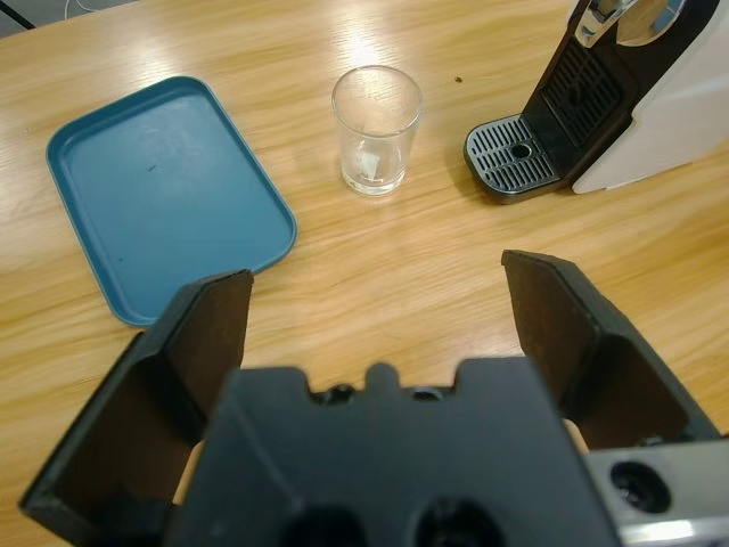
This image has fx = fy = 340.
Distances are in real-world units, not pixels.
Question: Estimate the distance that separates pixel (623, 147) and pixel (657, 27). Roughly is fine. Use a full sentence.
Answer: Taking depth into account, pixel (623, 147) and pixel (657, 27) are 10 centimeters apart.

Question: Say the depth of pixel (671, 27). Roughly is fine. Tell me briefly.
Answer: The distance from the camera to pixel (671, 27) is 19 centimeters.

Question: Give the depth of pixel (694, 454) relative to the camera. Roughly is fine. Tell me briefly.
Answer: The camera's distance to pixel (694, 454) comes out to 5 centimeters.

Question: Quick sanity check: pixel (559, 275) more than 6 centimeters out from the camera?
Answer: yes

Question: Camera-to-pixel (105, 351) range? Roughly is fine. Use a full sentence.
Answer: From where the picture was taken, pixel (105, 351) is about 28 centimeters away.

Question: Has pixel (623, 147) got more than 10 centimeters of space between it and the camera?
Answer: yes

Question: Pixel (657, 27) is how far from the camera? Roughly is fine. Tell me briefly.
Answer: Pixel (657, 27) sits 19 centimeters from the camera.

